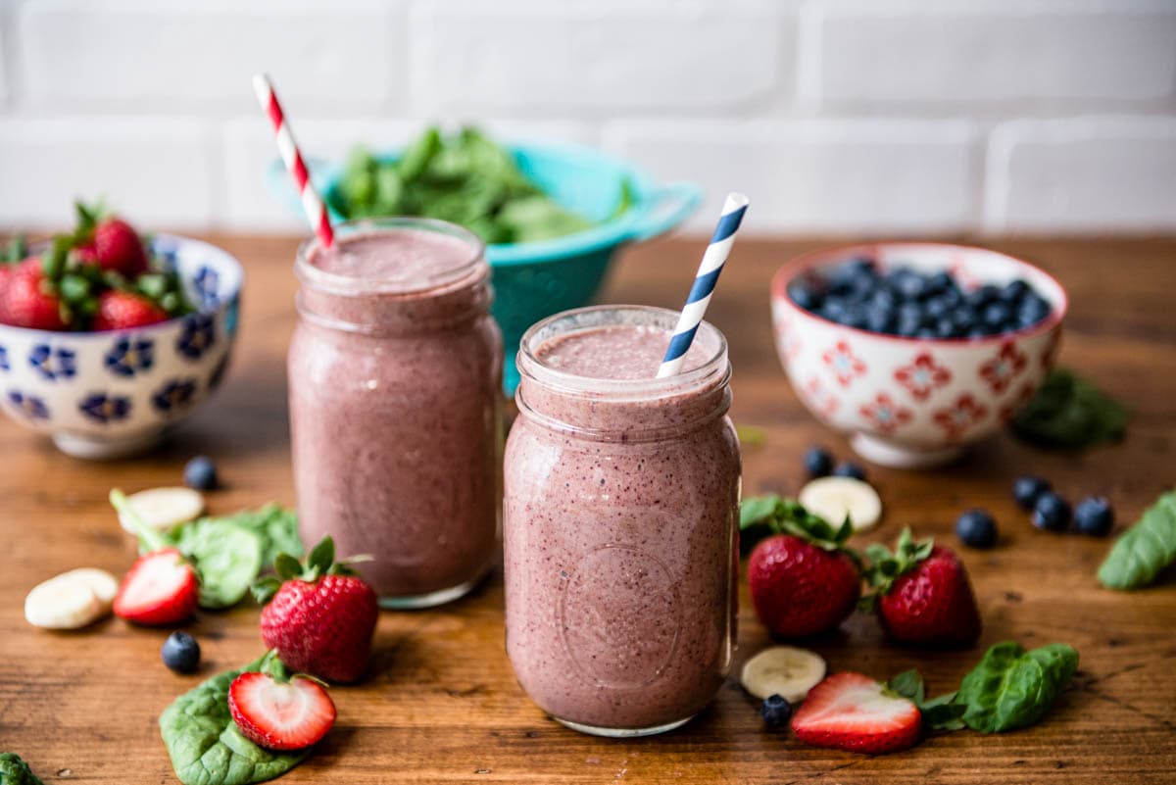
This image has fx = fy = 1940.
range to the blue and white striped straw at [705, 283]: 25.3 in
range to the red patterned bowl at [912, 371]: 31.7 in
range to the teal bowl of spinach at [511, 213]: 36.5 in
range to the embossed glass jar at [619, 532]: 25.4 in
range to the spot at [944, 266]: 34.8 in
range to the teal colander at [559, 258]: 33.4 in
